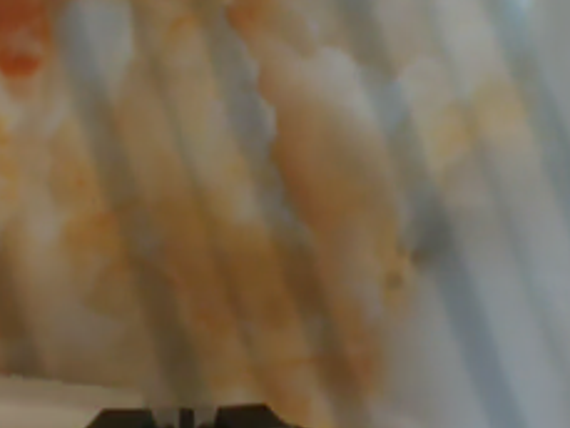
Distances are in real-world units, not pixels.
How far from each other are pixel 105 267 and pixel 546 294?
12.3 cm

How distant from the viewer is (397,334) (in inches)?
12.50

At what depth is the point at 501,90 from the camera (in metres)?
0.325

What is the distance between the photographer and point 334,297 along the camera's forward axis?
1.037ft

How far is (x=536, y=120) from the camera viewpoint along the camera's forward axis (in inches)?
12.80

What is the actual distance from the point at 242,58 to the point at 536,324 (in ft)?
0.362

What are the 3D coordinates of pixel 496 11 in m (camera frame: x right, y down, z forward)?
(0.061, -0.058, 0.326)

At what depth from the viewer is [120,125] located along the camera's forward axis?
0.311 m

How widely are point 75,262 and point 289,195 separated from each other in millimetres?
62

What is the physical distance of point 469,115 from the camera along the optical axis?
32.3 cm

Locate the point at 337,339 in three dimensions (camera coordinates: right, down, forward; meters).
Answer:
(0.014, 0.035, 0.315)

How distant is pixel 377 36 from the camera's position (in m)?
0.321

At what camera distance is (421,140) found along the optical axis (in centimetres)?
32.1

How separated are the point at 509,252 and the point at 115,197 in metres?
0.111

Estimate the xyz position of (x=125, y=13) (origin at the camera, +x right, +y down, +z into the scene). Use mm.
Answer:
(-45, -57, 313)

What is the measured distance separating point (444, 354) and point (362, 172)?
55mm

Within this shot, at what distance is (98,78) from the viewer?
31.1 cm

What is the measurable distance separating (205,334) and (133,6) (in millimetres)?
94
